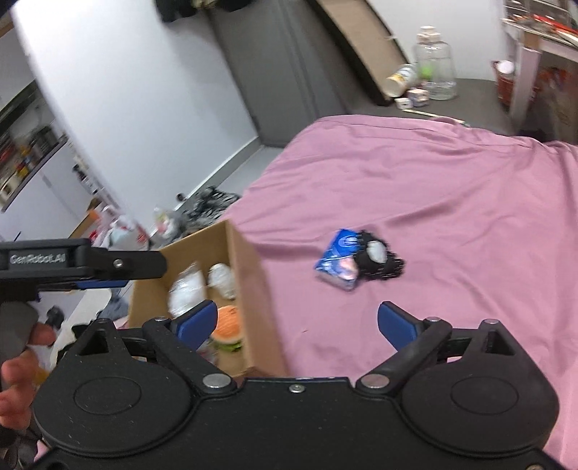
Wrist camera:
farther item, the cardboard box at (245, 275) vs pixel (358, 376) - The cardboard box at (245, 275)
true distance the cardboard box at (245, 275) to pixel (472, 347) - 25.0 centimetres
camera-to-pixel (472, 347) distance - 6.6 centimetres
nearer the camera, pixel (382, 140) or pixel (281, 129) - Pixel (382, 140)
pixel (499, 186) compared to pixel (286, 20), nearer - Pixel (499, 186)
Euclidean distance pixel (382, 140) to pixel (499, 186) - 24.4 centimetres
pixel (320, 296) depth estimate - 32.7 centimetres
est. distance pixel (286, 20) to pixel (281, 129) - 70.3 centimetres
